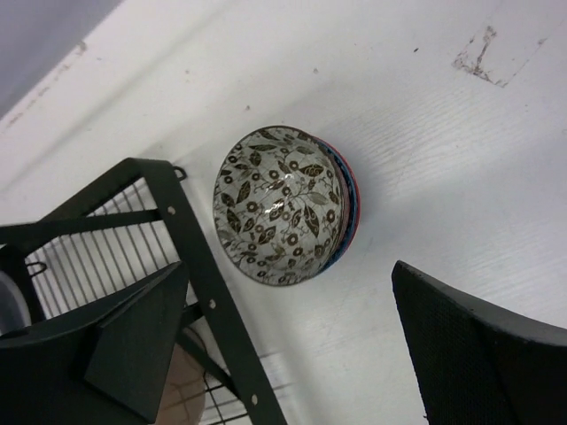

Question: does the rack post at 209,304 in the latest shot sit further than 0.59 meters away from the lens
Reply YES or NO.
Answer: NO

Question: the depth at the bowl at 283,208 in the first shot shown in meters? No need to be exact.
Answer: Looks like 0.30 meters.

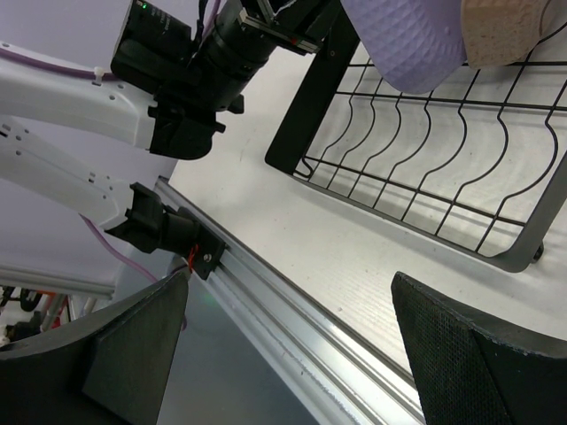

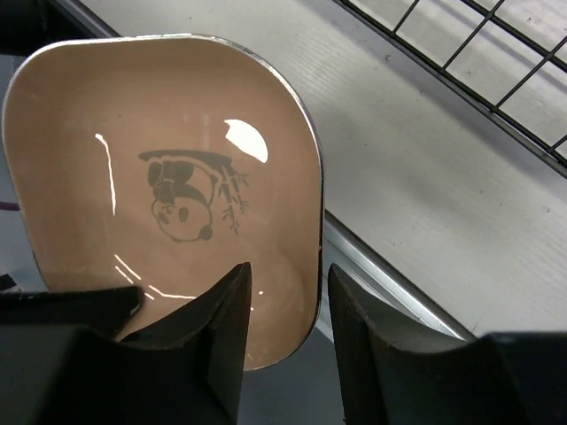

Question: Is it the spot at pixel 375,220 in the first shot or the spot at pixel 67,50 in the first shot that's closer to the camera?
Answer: The spot at pixel 375,220 in the first shot, it seems.

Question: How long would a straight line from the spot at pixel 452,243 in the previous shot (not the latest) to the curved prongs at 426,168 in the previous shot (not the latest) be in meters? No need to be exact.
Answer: ~0.08 meters

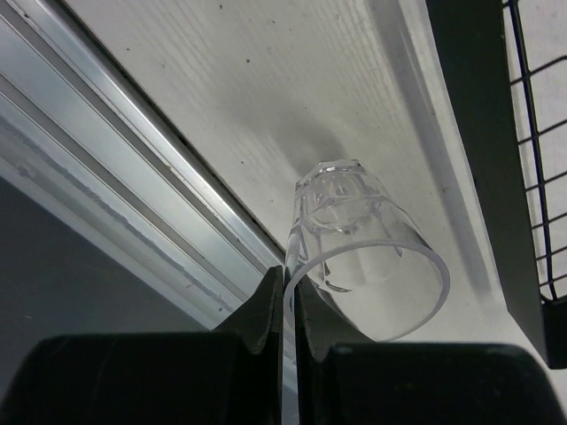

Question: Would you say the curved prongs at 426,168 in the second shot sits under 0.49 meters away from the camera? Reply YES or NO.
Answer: YES

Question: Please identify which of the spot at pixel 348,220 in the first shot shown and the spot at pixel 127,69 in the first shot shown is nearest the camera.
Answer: The spot at pixel 348,220 in the first shot shown, by the look of it.

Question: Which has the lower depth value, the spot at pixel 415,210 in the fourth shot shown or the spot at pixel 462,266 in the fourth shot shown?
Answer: The nearer one is the spot at pixel 415,210 in the fourth shot shown.

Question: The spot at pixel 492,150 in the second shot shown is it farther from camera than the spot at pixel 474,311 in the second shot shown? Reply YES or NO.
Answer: YES

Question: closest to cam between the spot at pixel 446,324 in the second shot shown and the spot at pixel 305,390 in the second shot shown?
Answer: It looks like the spot at pixel 446,324 in the second shot shown is nearer.

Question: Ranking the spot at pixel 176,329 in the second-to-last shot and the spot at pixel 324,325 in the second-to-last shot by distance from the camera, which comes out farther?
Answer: The spot at pixel 324,325 in the second-to-last shot is deeper.

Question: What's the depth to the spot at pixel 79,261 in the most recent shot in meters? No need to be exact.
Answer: About 0.23 meters.

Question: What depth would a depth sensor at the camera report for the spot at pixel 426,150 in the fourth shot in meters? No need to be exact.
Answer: It's roughly 0.21 meters from the lens.

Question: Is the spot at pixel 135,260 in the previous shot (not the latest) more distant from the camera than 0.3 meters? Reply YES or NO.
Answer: NO

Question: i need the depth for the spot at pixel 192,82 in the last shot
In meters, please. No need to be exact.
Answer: I'd say 0.18 meters.

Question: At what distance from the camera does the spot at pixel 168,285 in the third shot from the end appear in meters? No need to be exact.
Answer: Looks like 0.12 meters.

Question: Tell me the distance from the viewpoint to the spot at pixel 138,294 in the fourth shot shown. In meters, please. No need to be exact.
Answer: Roughly 0.26 meters.

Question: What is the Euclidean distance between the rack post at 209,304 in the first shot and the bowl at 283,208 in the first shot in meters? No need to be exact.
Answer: Best guess: 0.11 meters.

